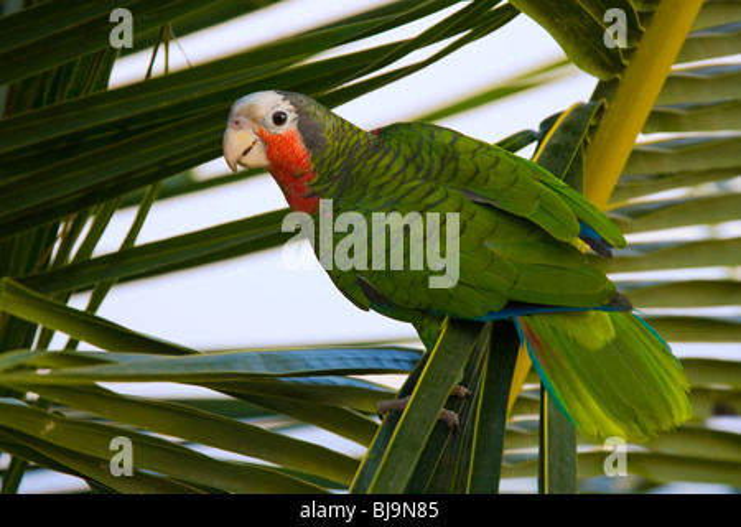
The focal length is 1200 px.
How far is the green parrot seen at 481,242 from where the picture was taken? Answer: 63.8 cm
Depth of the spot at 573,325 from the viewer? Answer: 61.9 cm
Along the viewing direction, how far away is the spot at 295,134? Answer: 70.9 cm
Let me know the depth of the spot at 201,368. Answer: 50.2 cm
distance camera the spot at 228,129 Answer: 65.5 cm
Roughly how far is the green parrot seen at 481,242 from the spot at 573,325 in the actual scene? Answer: 6.5 cm
